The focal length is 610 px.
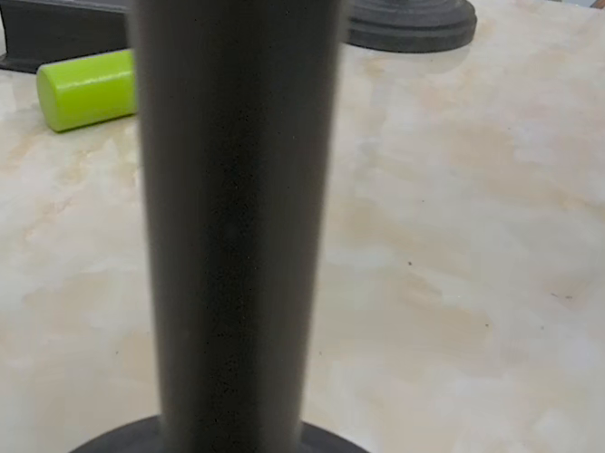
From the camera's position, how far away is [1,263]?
0.207 meters

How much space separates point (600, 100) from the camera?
0.387 m

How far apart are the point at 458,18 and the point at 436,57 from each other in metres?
0.042

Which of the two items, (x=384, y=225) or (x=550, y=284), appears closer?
(x=550, y=284)

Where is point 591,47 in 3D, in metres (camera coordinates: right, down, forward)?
(0.193, -0.114, 0.466)

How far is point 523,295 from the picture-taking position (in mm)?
230

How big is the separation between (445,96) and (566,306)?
0.173 metres

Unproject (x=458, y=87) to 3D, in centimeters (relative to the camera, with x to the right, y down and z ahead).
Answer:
(8.8, -7.6, 38.7)

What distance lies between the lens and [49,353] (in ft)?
0.580

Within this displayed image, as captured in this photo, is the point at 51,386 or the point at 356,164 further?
the point at 356,164

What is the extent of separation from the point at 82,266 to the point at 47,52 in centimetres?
19.0

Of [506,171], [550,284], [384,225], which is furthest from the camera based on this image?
[506,171]

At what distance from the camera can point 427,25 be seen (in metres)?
0.428

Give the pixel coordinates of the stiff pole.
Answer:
(225,203)

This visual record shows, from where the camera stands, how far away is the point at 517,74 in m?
0.410

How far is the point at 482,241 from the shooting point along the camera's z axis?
0.255 metres

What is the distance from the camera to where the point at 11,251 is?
8.43 inches

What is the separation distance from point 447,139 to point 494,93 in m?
0.072
